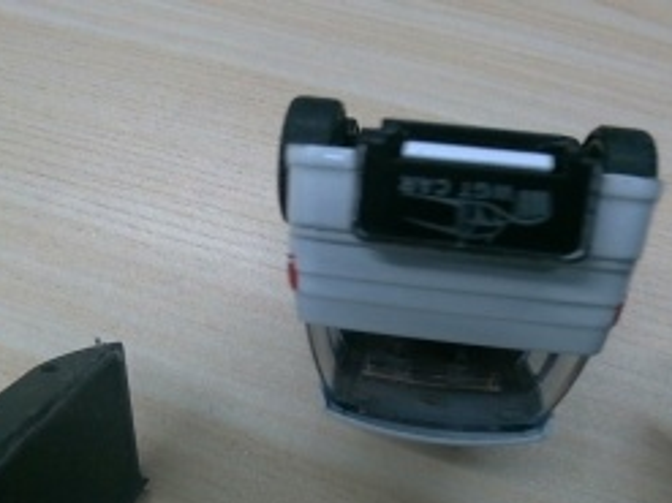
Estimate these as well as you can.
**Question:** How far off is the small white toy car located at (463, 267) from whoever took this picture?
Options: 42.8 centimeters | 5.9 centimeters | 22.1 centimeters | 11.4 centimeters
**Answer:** 5.9 centimeters

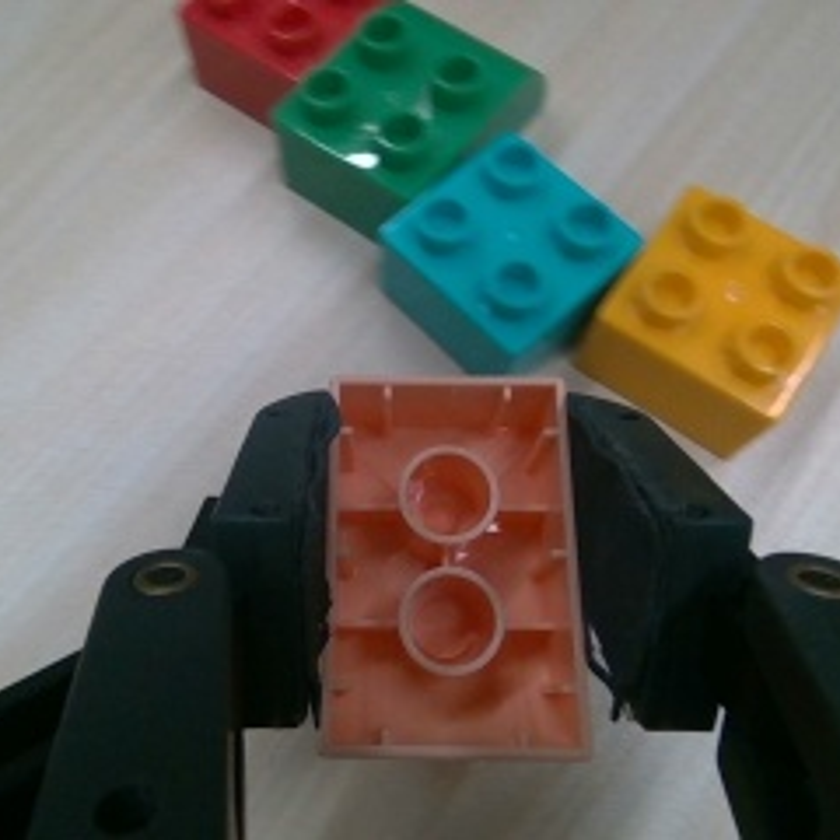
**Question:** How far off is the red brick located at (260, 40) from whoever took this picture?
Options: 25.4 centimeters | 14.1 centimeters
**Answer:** 14.1 centimeters

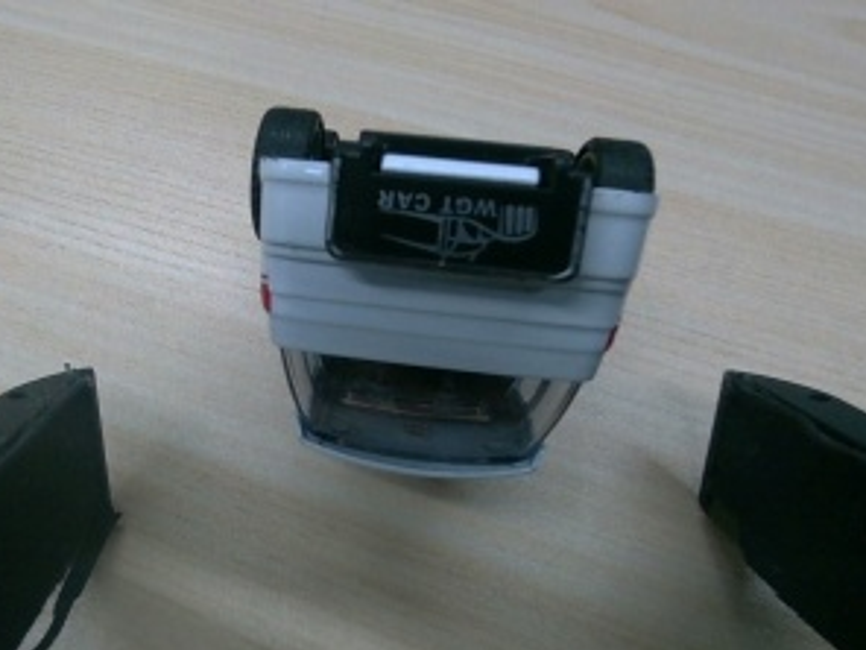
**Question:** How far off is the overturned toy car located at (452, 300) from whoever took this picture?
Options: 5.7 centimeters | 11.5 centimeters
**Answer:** 5.7 centimeters

